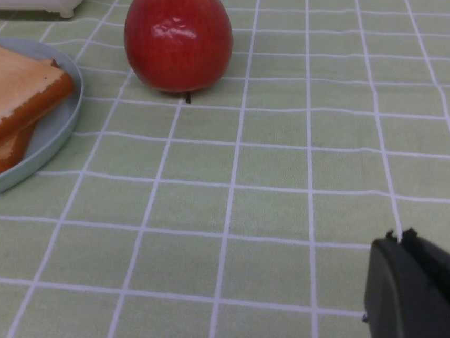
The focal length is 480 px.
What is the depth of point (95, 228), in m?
0.277
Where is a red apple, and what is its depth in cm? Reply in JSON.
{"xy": [178, 33], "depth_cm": 31.5}
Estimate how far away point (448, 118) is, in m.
0.338
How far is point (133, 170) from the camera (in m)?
0.311
